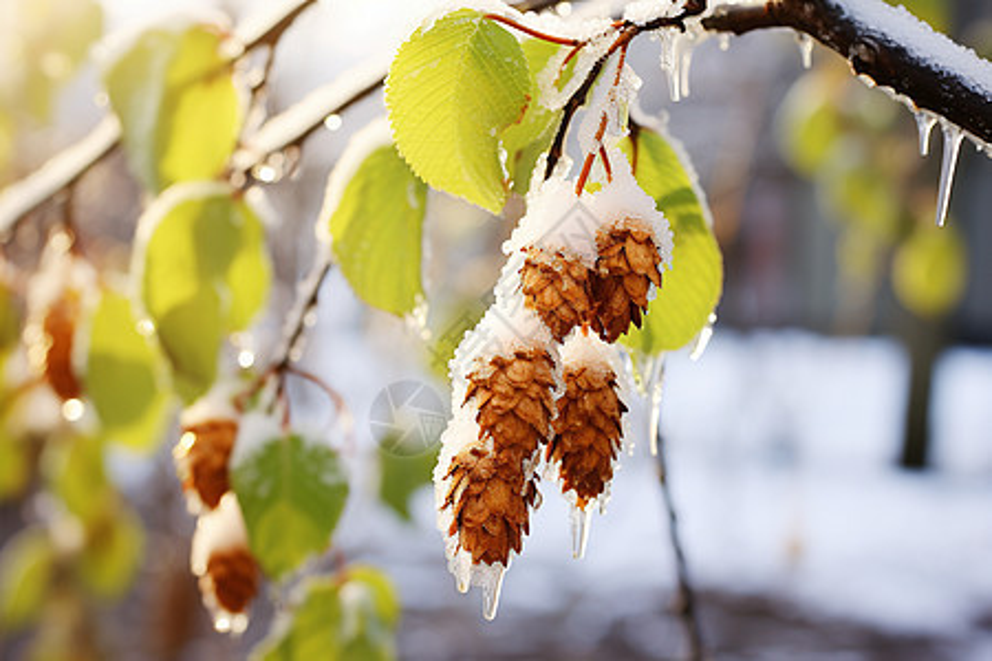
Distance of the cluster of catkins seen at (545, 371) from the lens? 24.6 centimeters
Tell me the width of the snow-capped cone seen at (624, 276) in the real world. 1.1 centimeters
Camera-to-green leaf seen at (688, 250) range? 29.8 centimeters
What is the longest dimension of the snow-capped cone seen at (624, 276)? 2.1 centimeters
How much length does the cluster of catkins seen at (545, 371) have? 7.4 centimeters
